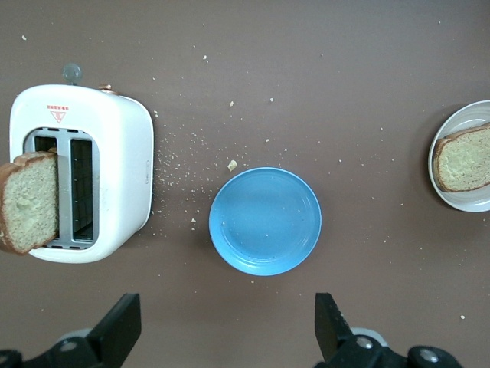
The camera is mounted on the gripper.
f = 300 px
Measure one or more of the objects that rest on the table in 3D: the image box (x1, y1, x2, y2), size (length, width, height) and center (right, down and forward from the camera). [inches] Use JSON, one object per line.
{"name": "blue plate", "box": [209, 167, 322, 276], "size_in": [7.6, 7.5, 0.8], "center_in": [1.4, 2.7, 21.0]}

